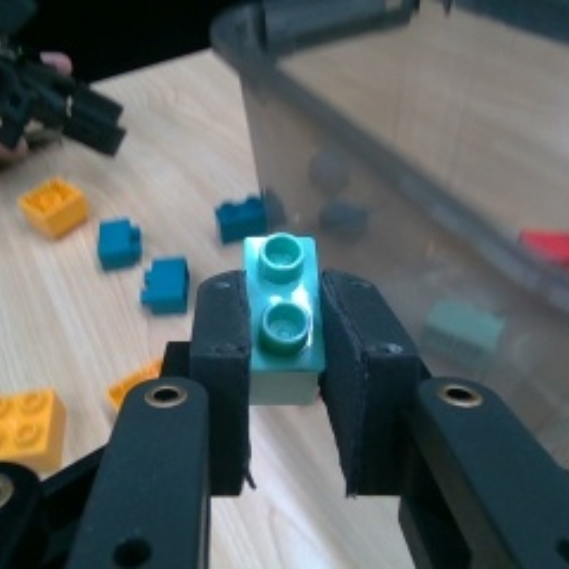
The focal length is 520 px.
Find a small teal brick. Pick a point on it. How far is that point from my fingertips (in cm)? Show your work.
Where the fingertips would meet: at (280, 323), depth ≈ 11.2 cm
Small teal brick: at (280, 333), depth ≈ 9.5 cm
Ahead = object depth - fingertip depth = 9.5 - 11.2 = -1.7 cm
Right of the fingertips ≈ -0.1 cm
Down from the fingertips ≈ 0.0 cm
Straight-line distance = sqrt(ahead^2 + right^2 + down^2) = sqrt((-1.7)^2 + (-0.1)^2 + 0.0^2) = 1.7 cm
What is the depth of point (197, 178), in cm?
37.8
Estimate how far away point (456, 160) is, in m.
0.323
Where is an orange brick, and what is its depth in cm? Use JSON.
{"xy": [20, 437], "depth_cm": 21.4}
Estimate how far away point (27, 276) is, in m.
0.318
